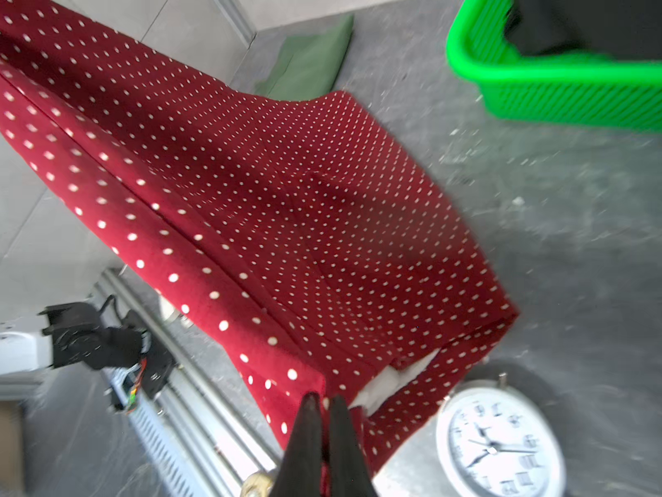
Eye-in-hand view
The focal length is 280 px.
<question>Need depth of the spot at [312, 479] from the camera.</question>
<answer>6.2 centimetres.</answer>
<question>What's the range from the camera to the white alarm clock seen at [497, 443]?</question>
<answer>21.9 centimetres.</answer>
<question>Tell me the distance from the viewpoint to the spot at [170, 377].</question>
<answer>46.0 centimetres.</answer>
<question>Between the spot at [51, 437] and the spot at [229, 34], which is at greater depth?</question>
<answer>The spot at [229, 34].</answer>
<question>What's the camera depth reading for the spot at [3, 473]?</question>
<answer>51.6 centimetres.</answer>
